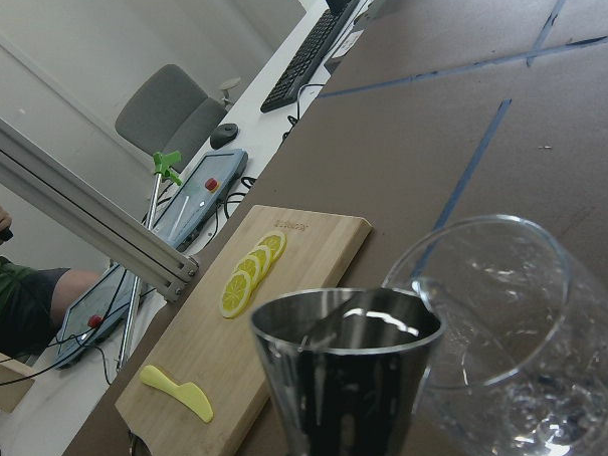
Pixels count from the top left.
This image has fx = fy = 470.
Estimate how far from the lens the spot at pixel column 414, row 123 is.
1: 58.7 cm 2: 126.9 cm 3: 27.2 cm
Answer: 1
How far back from the spot at pixel column 251, row 397 is the spot at pixel column 274, row 192 along the optical axis?
1: 14.9 cm 2: 26.8 cm
Answer: 2
How far is the spot at pixel column 54, row 390 from where the picture was taken?
1: 12.4 cm 2: 25.1 cm 3: 50.9 cm 4: 103.1 cm
Answer: 4
From the camera's point of view, how much farther is the spot at pixel column 97, row 83 than the spot at pixel column 459, row 77?
1: 181.6 cm 2: 310.5 cm
Answer: 1
Work out how far the spot at pixel column 54, row 390 is from the spot at pixel column 274, row 192.
1: 152.3 cm 2: 318.9 cm 3: 72.8 cm
Answer: 3
I want to know how far the spot at pixel column 110, row 74 is from the camera.
1: 242.9 cm 2: 490.0 cm
Answer: 1
